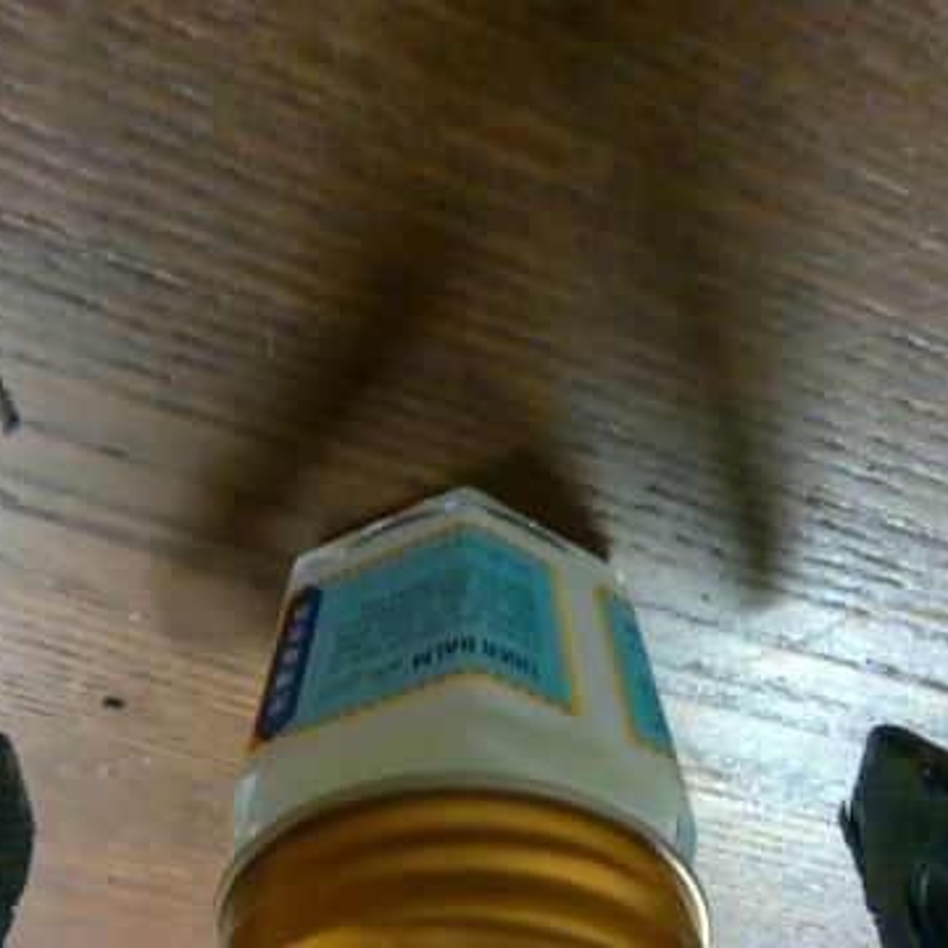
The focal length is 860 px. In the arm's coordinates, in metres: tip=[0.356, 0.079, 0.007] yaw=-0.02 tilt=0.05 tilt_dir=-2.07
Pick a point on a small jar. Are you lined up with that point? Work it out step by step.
Small jar: at (464, 807)
Where the gripper would land: (442, 666)
Gap right in the picture: about 0.002 m
Gap up in the picture: about 0.026 m, after correcting for the viewing angle (in raw pixels, the point is below the landing spot)
Picture right, in the arm's axes = (cos(yaw), sin(yaw)) = (cos(-0.02), sin(-0.02)) = (1.000, -0.020)
Picture up, in the arm's axes = (-sin(yaw), cos(yaw)) = (0.020, 1.000)
Move = gap right * picture right + gap up * picture up = 0.002 * (1.000, -0.020) + 0.026 * (0.020, 1.000) = (0.003, 0.026) m
Target = tip + move = (0.356, 0.079) + (0.003, 0.026) = (0.359, 0.105) m
Distance to move = sqrt(0.003^2 + 0.026^2) = 0.026 m
Lined up (within 0.02 m)? 0.026 >= 0.02, so no
